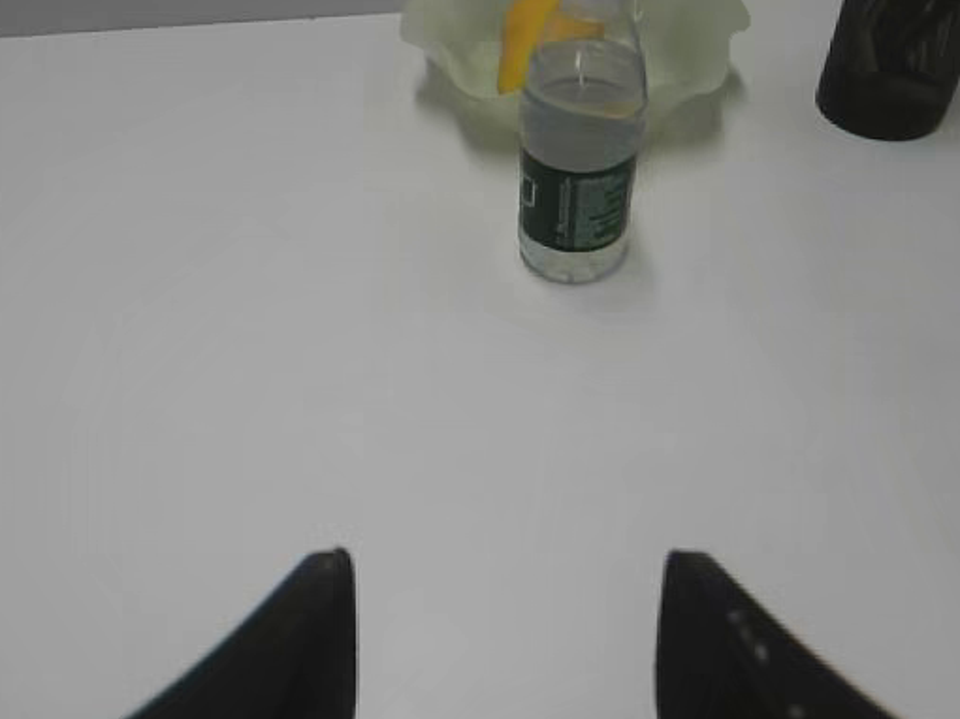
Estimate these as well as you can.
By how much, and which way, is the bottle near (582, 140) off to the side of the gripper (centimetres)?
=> Close to 4.1 centimetres right.
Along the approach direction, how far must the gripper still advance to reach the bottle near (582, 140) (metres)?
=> 0.334 metres.
